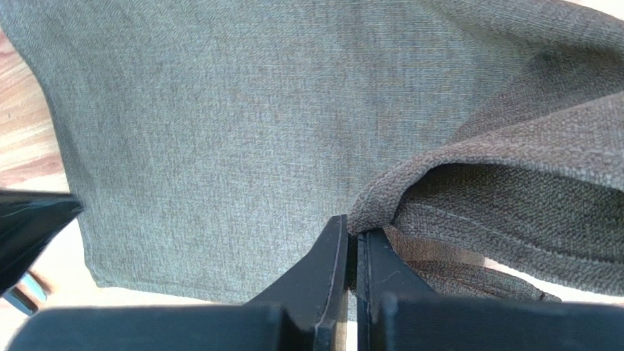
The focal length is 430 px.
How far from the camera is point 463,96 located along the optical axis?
0.756 feet

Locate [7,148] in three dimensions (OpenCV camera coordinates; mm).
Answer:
(-249, -22, 376)

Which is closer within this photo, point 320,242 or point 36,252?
point 320,242

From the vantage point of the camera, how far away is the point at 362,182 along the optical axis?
272 millimetres

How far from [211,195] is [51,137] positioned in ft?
0.470

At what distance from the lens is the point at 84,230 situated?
0.375 metres

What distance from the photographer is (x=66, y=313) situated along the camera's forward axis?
0.036 m

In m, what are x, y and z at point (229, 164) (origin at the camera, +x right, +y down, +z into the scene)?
(-0.056, -0.008, 0.305)

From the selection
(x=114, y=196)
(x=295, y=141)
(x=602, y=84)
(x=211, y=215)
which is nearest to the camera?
(x=602, y=84)

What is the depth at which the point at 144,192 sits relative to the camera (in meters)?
0.339

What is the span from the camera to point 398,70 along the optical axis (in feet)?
0.789

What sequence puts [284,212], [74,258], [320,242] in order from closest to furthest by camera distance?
1. [320,242]
2. [284,212]
3. [74,258]

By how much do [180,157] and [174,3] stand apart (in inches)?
4.06

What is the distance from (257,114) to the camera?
285mm

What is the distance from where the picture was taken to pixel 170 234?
0.345 meters

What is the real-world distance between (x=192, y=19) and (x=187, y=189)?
119mm

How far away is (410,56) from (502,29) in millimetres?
50

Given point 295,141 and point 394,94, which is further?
point 295,141

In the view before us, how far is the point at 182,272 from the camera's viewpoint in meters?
0.354

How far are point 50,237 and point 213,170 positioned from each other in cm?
12.2

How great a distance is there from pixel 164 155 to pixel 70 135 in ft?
0.271

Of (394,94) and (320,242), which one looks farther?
(394,94)

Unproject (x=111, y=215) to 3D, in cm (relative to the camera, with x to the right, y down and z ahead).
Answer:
(-15.8, 3.1, 35.8)
